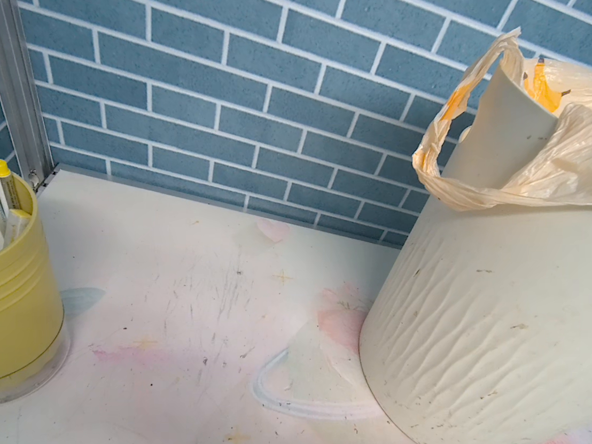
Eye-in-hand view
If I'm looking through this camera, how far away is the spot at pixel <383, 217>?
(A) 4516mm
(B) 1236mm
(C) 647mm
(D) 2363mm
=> (C) 647mm
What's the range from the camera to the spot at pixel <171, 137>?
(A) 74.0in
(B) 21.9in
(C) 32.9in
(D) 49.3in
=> (B) 21.9in
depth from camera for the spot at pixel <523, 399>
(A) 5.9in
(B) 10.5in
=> (B) 10.5in
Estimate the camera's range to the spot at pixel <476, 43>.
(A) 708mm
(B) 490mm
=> (B) 490mm
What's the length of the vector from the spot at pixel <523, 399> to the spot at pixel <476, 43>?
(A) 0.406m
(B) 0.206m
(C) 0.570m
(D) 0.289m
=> (A) 0.406m
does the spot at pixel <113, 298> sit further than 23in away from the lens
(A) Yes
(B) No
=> (B) No
